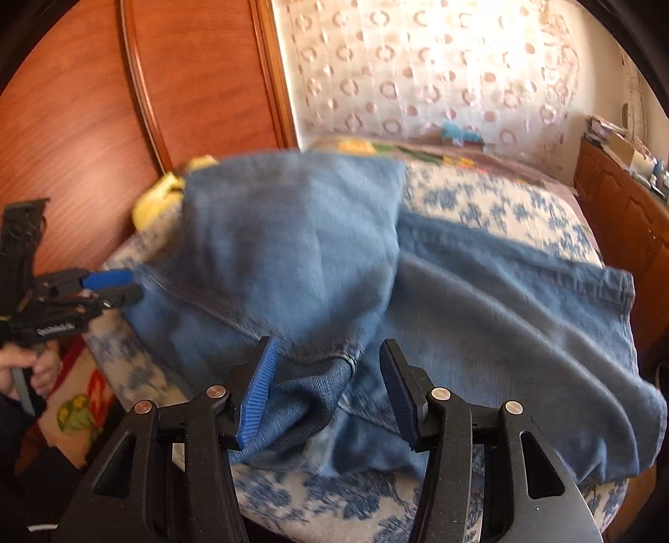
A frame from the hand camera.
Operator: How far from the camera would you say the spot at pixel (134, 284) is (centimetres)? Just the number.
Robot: 19.0
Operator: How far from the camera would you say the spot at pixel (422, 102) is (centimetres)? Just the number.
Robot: 151.0
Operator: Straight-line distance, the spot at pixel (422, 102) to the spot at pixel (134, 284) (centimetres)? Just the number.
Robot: 207.0
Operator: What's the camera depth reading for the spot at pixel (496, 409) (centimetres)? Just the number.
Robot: 6.6
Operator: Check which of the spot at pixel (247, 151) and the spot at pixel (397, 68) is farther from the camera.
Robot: spot at pixel (397, 68)
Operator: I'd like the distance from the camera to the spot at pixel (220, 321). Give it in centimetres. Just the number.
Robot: 14.8
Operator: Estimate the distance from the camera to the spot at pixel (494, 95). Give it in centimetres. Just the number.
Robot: 119.6
